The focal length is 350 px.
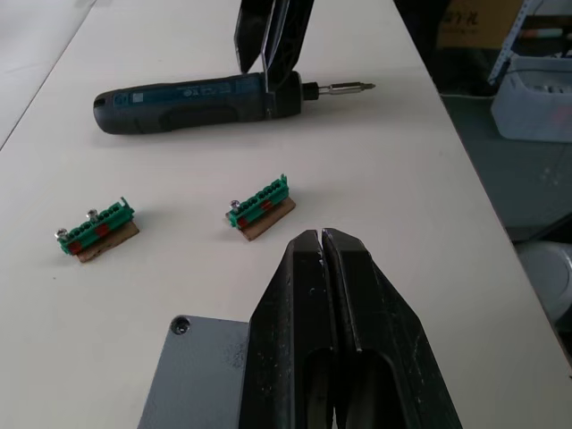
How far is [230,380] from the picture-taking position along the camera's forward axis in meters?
0.133

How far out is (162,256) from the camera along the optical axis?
0.232 metres

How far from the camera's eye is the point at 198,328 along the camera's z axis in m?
0.145

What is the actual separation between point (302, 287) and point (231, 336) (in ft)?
0.287

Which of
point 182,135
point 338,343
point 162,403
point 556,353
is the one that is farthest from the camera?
point 182,135

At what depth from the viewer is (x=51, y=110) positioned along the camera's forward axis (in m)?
0.325

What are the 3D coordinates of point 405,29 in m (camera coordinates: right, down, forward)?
(0.139, -0.214, 0.407)

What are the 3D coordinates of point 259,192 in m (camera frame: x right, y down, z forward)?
(-0.018, -0.014, 0.239)

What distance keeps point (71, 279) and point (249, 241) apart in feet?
0.382

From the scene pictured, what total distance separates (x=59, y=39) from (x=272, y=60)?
32.2 cm

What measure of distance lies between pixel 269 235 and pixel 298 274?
0.556ft

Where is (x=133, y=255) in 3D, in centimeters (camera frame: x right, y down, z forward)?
(-10.2, 2.8, 23.2)

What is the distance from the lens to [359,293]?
0.219 ft

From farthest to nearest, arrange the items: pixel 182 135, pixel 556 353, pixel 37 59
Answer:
1. pixel 37 59
2. pixel 182 135
3. pixel 556 353

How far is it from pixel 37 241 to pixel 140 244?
0.073m

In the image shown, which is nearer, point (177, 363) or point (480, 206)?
point (177, 363)

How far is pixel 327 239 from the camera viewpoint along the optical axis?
0.086 m

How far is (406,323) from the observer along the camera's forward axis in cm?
6.4

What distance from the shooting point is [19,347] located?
19.7cm

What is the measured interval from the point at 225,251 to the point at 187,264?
0.085 feet

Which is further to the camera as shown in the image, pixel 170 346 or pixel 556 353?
pixel 556 353

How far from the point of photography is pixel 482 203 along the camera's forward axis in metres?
0.252
